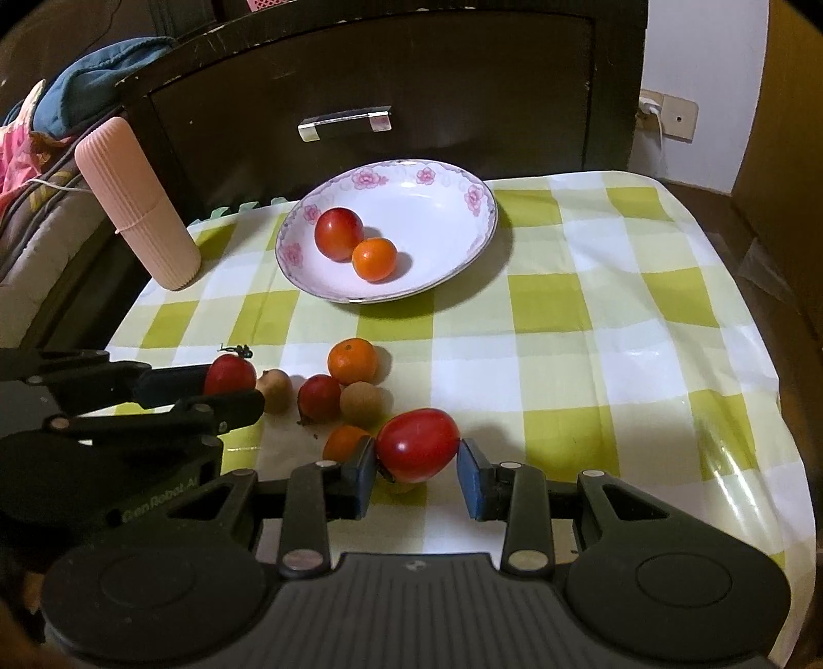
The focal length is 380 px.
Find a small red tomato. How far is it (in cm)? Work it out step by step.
Position in the image: (319, 398)
Edges: (319, 374), (319, 424)
Size in the image = 424 - 374 = 50 px
True size ≈ 3.2 cm
Depth = focal length × true size / size in the image = 380 × 3.2 / 50 = 24.3 cm
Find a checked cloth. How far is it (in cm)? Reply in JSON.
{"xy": [592, 361], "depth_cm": 23.7}
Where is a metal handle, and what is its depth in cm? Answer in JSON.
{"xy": [345, 122], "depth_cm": 30.7}
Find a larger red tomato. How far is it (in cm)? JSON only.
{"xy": [418, 452], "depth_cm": 13.8}
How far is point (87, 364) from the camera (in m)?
0.13
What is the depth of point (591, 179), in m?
0.32
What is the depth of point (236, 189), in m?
0.40
